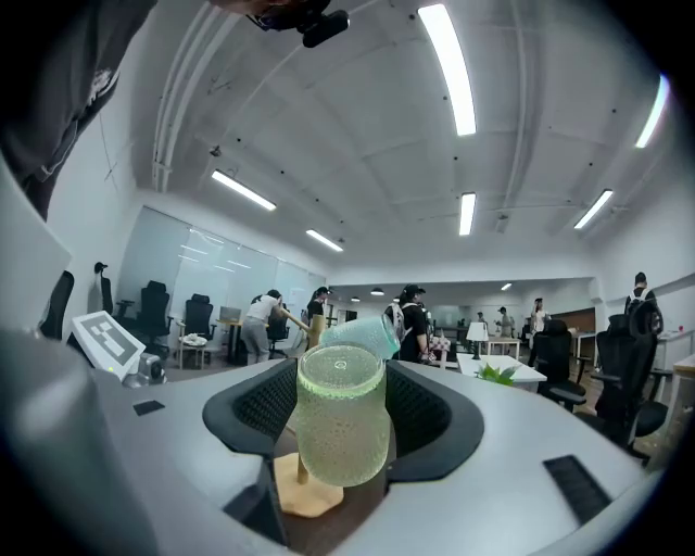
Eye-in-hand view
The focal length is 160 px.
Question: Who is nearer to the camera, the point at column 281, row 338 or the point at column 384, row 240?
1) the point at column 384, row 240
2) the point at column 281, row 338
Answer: 2

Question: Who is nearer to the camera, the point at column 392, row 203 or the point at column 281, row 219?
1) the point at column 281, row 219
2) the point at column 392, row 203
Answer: 2

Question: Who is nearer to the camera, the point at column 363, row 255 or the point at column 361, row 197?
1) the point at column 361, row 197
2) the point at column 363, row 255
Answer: 1

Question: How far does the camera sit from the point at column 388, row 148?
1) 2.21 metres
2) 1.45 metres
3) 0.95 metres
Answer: 1

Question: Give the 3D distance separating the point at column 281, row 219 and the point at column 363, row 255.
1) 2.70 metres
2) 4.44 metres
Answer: 1

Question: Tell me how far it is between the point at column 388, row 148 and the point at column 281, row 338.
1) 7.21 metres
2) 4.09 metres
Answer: 2

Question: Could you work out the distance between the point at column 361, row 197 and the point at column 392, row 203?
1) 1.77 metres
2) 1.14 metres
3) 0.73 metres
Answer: 3

